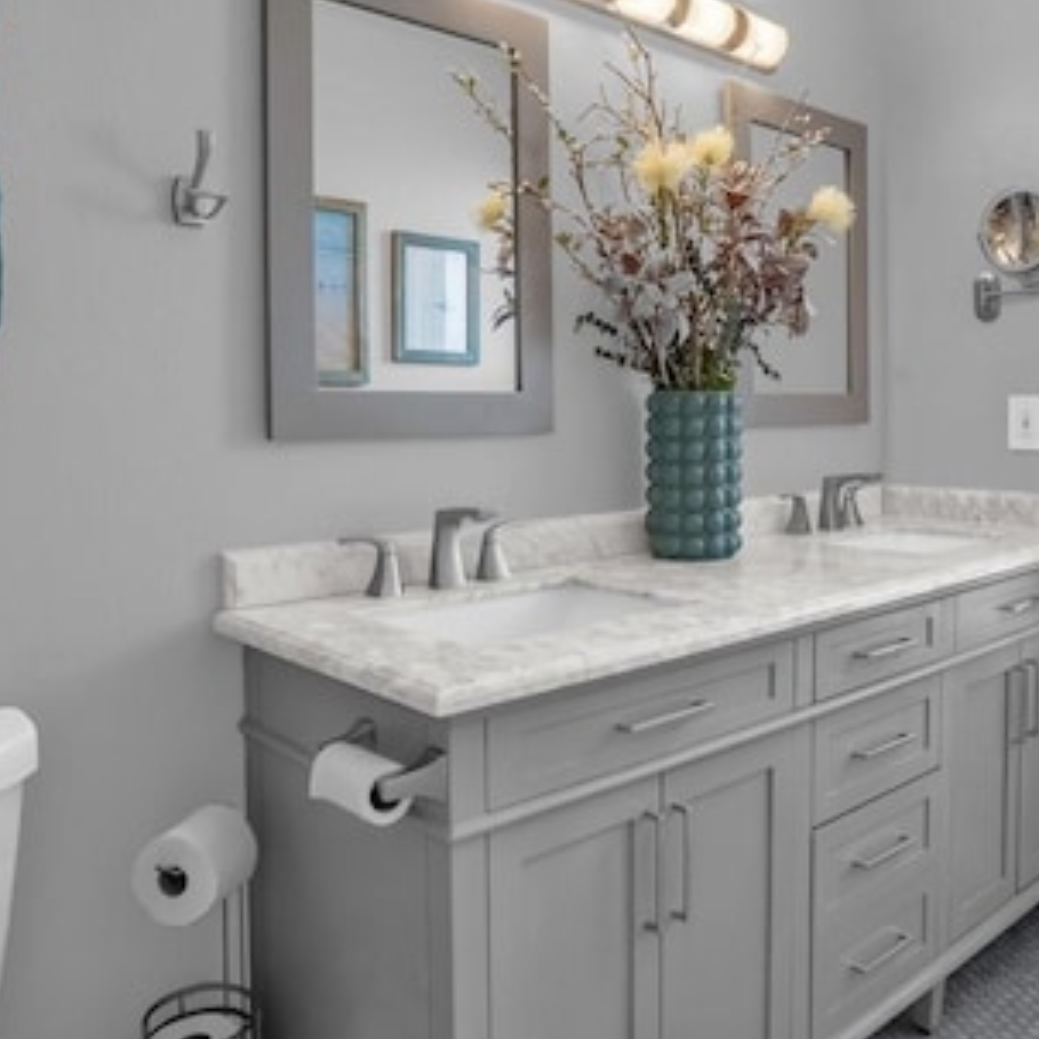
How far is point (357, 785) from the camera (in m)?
1.19
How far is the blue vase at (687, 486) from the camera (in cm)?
201.2
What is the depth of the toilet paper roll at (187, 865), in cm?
135.7
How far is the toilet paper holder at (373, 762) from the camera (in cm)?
118.5
